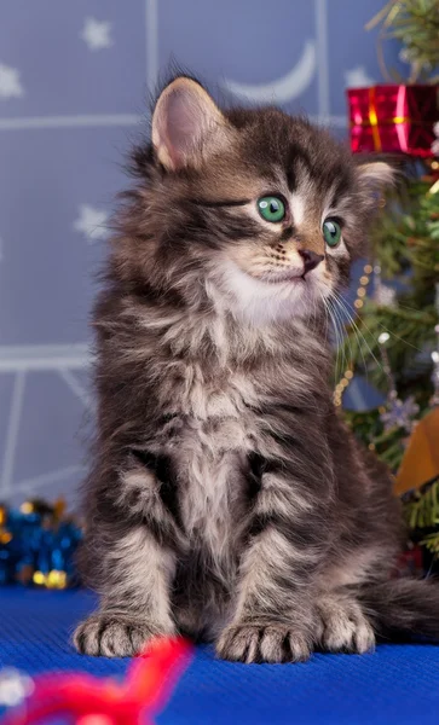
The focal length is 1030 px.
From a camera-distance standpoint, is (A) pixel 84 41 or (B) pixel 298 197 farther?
(A) pixel 84 41

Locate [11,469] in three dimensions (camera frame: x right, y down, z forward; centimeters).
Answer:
(-62, 32, 308)

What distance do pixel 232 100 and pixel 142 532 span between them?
1.67m

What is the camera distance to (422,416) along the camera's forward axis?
2.61m

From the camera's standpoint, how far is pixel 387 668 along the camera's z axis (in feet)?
5.08

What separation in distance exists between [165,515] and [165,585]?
119 millimetres

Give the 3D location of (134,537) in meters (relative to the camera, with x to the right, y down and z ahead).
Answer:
(-0.14, 0.28, 1.66)

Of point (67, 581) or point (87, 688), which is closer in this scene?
point (87, 688)

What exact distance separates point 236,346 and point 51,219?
1.54m

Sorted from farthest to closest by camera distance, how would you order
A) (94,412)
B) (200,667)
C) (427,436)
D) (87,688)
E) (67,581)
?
1. (67,581)
2. (427,436)
3. (94,412)
4. (200,667)
5. (87,688)

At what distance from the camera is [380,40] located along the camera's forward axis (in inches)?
121

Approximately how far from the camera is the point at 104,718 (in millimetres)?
846

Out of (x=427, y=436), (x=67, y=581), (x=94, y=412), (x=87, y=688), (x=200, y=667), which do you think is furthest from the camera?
(x=67, y=581)

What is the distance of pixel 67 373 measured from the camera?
10.1ft

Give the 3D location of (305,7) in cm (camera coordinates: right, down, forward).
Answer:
(26, -108, 314)

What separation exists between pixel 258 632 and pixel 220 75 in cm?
201

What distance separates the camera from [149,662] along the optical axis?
2.84ft

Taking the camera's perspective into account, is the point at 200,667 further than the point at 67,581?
No

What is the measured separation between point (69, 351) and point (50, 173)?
54cm

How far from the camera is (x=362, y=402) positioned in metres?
3.12

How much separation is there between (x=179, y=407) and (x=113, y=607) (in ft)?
1.11

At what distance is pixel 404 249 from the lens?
2.67 m

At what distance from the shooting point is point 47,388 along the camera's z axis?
3076mm
